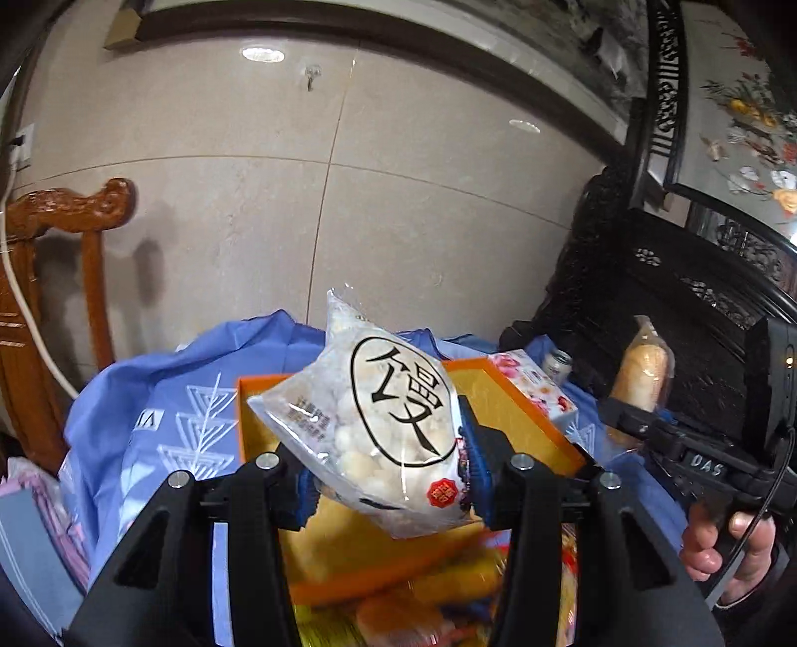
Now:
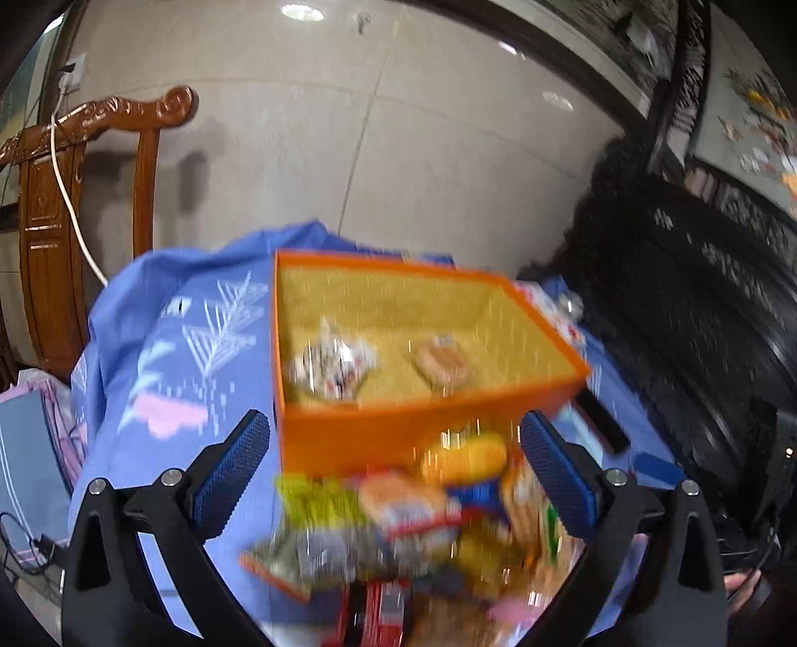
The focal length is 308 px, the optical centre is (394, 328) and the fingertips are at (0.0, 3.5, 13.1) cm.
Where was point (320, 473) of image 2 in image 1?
[318, 603]
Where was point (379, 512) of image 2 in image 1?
[379, 640]
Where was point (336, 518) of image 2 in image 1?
[338, 642]
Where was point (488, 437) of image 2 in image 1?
[477, 564]
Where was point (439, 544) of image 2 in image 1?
out of view
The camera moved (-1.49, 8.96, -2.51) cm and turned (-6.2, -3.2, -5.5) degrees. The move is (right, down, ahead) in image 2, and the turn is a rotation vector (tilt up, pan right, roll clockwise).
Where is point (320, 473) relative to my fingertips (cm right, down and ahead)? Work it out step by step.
Match in image 1: (318, 603)
Lens distortion: too large to triangulate
Depth by eye ≈ 23.8 cm
Right of the camera ≈ -6.4 cm
Down from the camera ≈ 12.5 cm
Offset = (right, down, depth) − fingertips = (-6.4, 12.5, 23.8) − (0.0, 3.5, 13.1) = (-6.4, 9.0, 10.7) cm
Is that point where the fingertips would close? no
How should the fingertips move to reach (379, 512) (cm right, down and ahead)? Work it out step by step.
Match in image 1: (379, 640)
Lens distortion: too large to triangulate
Depth by eye ≈ 19.9 cm
Right of the camera ≈ -1.1 cm
Down from the camera ≈ 13.7 cm
Offset = (right, down, depth) − fingertips = (-1.1, 13.7, 19.9) − (0.0, 3.5, 13.1) = (-1.1, 10.2, 6.8) cm
Is that point where the fingertips would close? no
